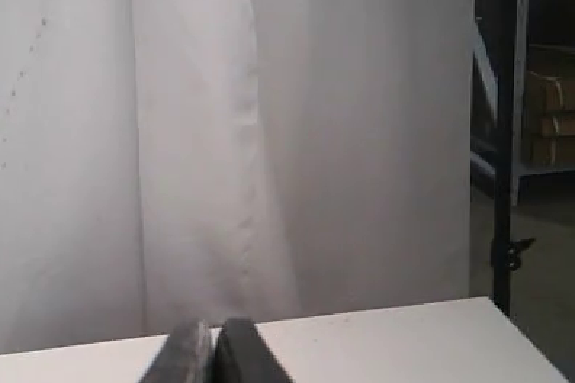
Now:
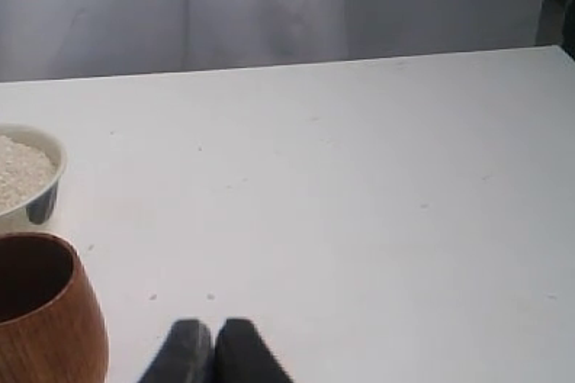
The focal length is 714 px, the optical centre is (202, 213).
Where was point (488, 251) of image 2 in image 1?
out of view
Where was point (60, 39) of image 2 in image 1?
[21, 300]
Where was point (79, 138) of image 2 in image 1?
out of view
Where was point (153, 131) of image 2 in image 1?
out of view
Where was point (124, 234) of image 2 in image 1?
out of view
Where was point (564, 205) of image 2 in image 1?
out of view
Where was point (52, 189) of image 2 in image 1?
out of view
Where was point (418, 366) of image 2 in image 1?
out of view
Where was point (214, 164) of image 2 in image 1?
out of view
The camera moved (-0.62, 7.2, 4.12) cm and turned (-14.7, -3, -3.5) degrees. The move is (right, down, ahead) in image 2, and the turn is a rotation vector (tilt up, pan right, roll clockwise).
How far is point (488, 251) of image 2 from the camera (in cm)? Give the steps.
In image 1: out of view, so can't triangulate
Depth ≈ 42.0 cm
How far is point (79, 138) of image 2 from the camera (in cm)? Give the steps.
In image 1: out of view, so can't triangulate
Depth ≈ 57.7 cm
